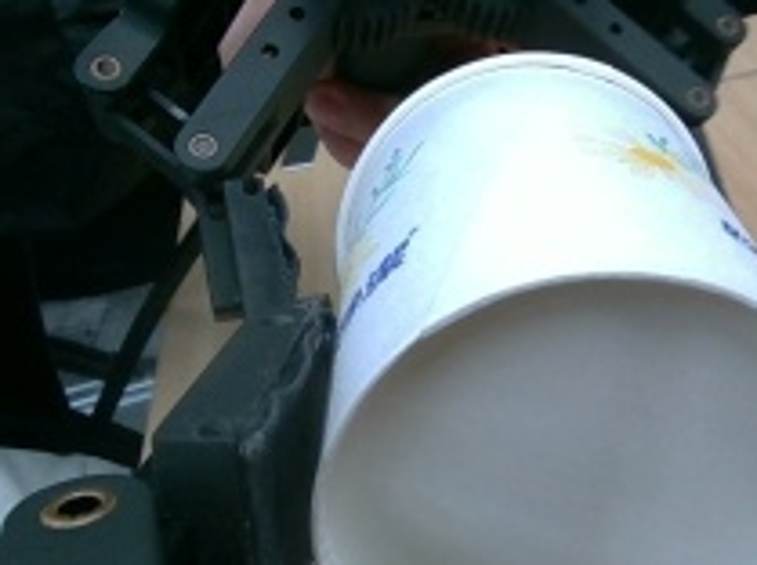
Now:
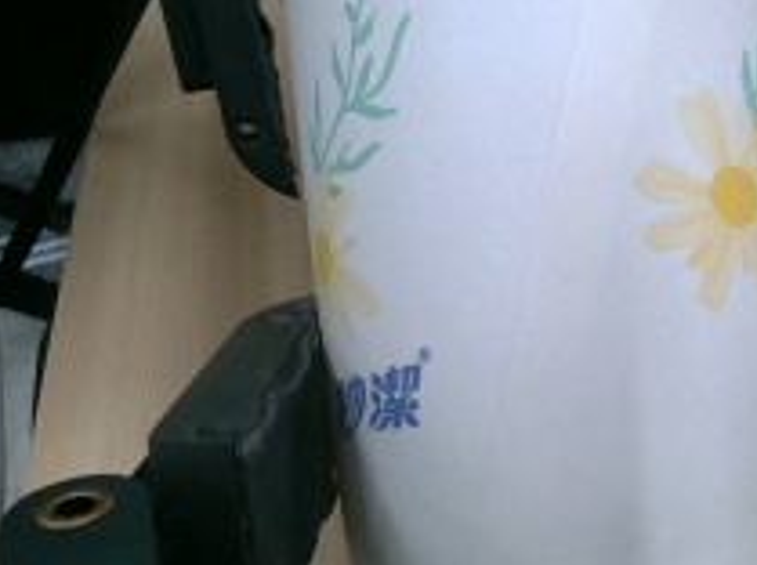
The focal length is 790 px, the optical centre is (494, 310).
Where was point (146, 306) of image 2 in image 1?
hidden
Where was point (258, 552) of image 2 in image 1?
on the gripper
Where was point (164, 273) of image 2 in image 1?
hidden
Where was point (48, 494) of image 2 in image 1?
on the gripper
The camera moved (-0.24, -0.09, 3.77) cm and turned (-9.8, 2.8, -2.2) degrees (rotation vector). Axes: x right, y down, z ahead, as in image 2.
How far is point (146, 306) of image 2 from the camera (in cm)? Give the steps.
In image 1: hidden, so can't triangulate
Estimated depth ≈ 27.8 cm
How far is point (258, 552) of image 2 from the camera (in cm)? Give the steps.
In image 1: it moves with the camera, so can't triangulate
Estimated depth ≈ 6.8 cm
